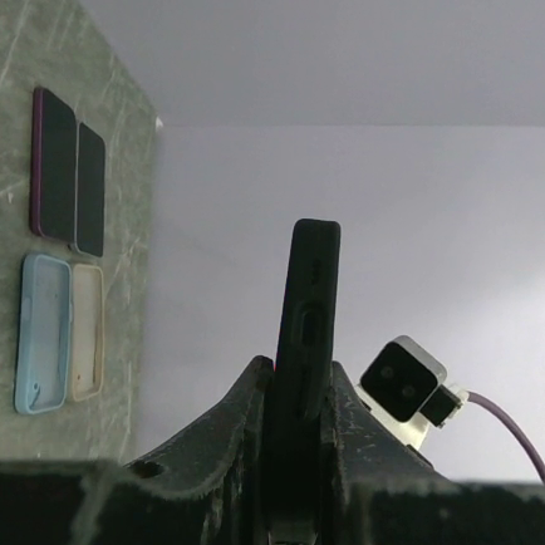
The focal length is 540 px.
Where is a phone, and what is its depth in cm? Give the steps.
Position in the image: (52, 207)
Endpoints: (52, 237), (55, 95)
Size in the image = √((55 − 52)² + (237 − 95)²) = 142 px
Actual size ≈ 14.5 cm
Depth = focal length × actual size ÷ size in the image = 540 × 14.5 ÷ 142 = 55.1 cm
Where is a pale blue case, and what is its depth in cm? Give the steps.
Position in the image: (44, 273)
Endpoints: (39, 412), (49, 256)
Size in the image = √((49 − 39)² + (412 − 256)²) = 156 px
Actual size ≈ 15.4 cm
Depth = focal length × actual size ÷ size in the image = 540 × 15.4 ÷ 156 = 53.3 cm
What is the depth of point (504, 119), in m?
0.878
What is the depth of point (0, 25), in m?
0.467
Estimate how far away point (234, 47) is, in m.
0.691
